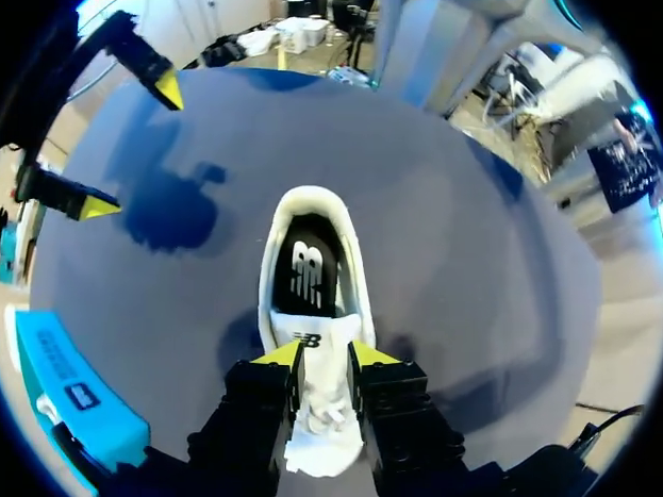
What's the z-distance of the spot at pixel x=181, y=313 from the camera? 8.6 inches.
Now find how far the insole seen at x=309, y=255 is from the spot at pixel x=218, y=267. 4.6 inches.
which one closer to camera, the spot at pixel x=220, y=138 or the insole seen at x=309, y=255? The insole seen at x=309, y=255.
